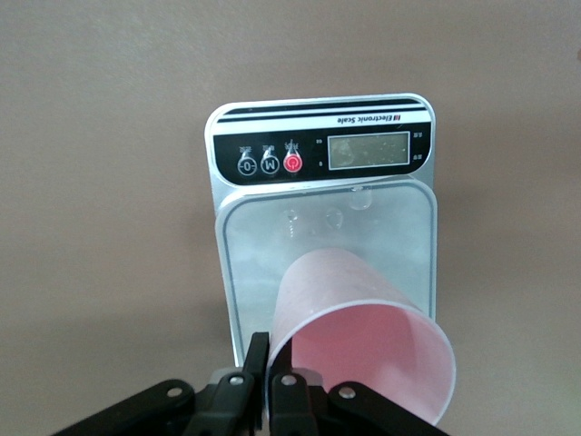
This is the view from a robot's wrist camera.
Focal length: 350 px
**Question:** Locate the pink cup and estimate the distance from the camera (inches).
**Answer:** (363,349), 7.6 inches

**Question:** Compute the norm of the vector from pixel (275,417) to the scale at (322,167). Use inches.
**Answer:** 5.9 inches

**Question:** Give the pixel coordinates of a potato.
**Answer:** I can't find the potato in this picture.

**Question:** Can you tell how far pixel (258,115) is from the camera, in inches?
**Answer:** 8.0 inches

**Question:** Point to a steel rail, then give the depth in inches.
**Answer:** I don't see the steel rail anywhere in the frame.

